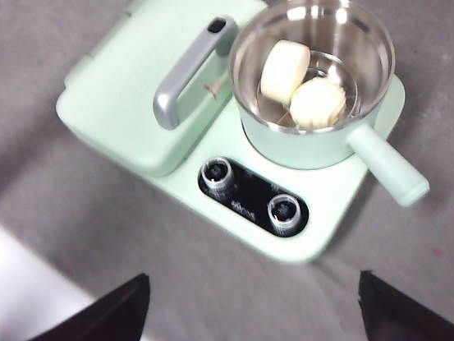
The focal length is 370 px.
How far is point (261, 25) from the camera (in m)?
0.372
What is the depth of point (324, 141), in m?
0.346
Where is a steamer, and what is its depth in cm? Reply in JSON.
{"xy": [306, 145], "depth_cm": 35.3}
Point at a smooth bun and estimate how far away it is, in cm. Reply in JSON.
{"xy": [282, 71], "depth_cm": 36.9}
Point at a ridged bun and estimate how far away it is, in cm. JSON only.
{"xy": [317, 100], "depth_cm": 35.9}
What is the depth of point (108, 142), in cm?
41.2
